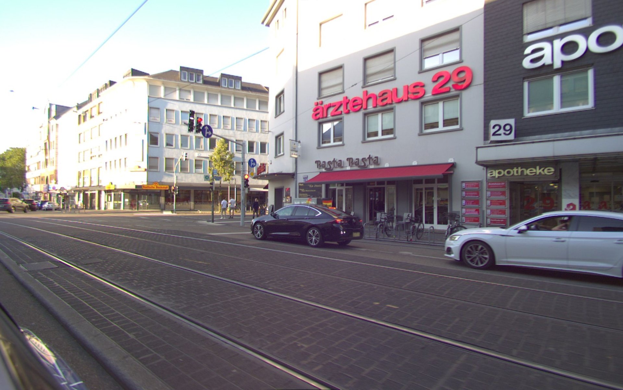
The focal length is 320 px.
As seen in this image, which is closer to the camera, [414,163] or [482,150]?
[482,150]

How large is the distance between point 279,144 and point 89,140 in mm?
41948

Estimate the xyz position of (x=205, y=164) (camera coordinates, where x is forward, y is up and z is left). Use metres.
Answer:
(43.69, 3.89, 13.66)

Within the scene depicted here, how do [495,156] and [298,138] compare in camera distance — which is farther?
[298,138]

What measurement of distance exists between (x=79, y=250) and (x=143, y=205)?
136ft

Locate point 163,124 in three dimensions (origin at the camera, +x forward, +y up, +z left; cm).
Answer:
(4155, 868, 1843)

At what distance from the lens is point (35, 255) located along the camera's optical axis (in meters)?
8.23

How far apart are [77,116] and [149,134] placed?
25.6 meters

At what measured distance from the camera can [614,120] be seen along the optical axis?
37.8 ft

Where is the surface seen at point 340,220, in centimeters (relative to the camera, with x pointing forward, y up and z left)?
(1042, -84, -108)

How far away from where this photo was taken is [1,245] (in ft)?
33.4

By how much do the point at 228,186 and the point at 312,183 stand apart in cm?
2873

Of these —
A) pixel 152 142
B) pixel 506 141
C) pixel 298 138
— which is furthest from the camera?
pixel 152 142

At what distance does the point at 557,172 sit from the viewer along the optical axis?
12561 mm

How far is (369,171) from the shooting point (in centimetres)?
1769

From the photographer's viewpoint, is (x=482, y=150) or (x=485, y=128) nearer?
(x=482, y=150)

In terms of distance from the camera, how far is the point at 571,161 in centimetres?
1235

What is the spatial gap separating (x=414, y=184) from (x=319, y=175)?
222 inches

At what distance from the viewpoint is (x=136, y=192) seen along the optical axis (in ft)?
137

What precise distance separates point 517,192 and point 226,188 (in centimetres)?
3476

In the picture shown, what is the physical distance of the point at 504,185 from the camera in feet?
45.1

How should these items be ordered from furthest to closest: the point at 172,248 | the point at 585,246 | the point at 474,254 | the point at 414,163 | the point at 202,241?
the point at 414,163 > the point at 202,241 > the point at 172,248 > the point at 474,254 > the point at 585,246

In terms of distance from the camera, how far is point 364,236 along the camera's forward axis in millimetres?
11074
